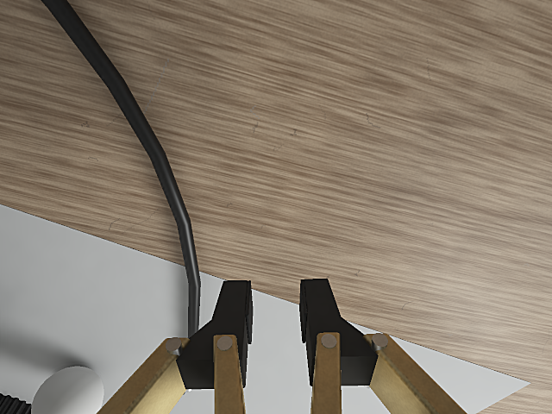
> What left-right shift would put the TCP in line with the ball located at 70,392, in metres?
0.125 metres to the left.
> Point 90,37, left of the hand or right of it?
Left.
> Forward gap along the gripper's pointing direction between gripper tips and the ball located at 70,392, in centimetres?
Around 1.8 centimetres.
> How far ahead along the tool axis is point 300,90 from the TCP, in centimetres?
Around 4.0 centimetres.
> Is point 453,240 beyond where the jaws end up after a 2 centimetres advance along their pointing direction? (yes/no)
Yes.
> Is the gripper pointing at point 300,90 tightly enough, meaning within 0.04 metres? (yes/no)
No.
